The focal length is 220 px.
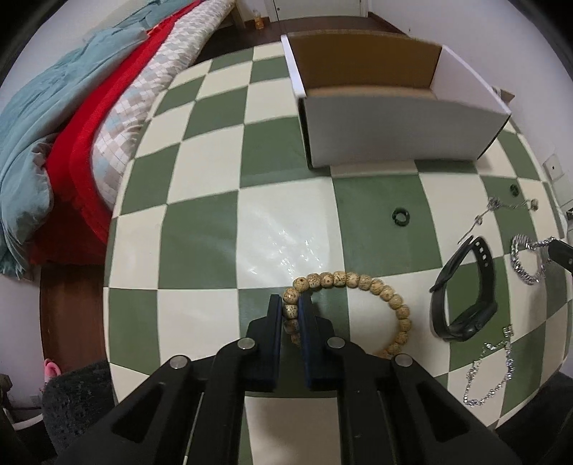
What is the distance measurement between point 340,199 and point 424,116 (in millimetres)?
88

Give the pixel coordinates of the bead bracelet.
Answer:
(358, 282)

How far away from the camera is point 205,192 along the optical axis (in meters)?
0.176

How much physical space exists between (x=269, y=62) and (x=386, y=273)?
303 mm

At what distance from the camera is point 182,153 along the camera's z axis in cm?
19.7

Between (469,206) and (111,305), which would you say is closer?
(469,206)

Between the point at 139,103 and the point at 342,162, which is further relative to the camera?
the point at 139,103

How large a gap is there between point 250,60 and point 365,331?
0.363 meters

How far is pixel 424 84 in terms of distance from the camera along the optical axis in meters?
0.173

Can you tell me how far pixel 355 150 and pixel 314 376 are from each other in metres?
0.147

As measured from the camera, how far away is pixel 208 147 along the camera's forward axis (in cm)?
19.2

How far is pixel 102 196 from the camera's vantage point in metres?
0.248

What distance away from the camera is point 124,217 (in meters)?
0.187

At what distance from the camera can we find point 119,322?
154 millimetres

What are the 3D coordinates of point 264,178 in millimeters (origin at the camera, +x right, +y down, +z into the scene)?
(-19, -52, 170)

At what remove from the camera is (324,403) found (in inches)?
4.59

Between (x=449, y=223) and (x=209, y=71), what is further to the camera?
(x=209, y=71)

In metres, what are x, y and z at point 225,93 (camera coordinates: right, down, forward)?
(-0.077, -0.185, 0.218)
